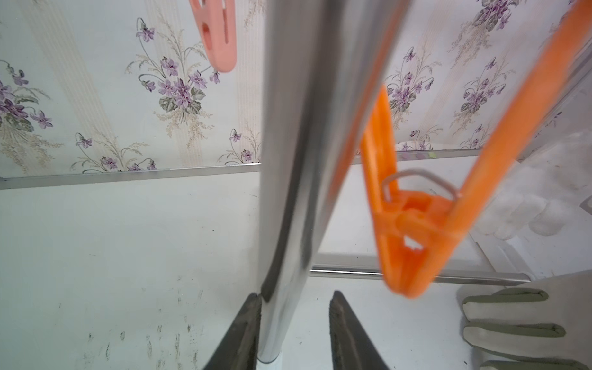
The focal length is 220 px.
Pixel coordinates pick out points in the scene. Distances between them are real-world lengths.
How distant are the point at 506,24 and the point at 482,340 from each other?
1.736ft

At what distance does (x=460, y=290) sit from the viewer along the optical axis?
31.3cm

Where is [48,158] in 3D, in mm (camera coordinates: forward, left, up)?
(341, 391, 39)

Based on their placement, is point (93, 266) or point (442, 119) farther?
point (442, 119)

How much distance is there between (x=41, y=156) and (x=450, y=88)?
785mm

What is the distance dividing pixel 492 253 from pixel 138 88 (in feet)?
2.020

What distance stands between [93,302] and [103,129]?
0.785ft

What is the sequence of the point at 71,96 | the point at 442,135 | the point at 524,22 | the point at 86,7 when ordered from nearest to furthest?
1. the point at 86,7
2. the point at 71,96
3. the point at 524,22
4. the point at 442,135

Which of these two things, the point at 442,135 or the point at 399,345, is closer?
the point at 399,345

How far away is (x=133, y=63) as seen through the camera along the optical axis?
0.298 m

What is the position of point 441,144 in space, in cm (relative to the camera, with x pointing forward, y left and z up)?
(60.4, -41.0, 10.7)

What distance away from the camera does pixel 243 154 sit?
439 mm

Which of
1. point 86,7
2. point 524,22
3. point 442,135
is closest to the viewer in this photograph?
point 86,7

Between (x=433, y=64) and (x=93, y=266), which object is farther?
(x=433, y=64)

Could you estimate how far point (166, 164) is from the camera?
1.325 feet

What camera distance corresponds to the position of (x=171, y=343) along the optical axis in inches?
8.99

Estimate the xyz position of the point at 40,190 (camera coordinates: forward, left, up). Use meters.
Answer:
(0.322, 0.380, -0.007)

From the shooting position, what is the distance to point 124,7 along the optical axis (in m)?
0.259

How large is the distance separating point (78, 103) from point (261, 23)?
0.928 ft

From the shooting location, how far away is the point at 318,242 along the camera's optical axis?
64 millimetres

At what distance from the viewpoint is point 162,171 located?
39.8 centimetres

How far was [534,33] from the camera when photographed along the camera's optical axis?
0.440m

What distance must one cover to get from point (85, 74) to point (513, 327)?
0.619m
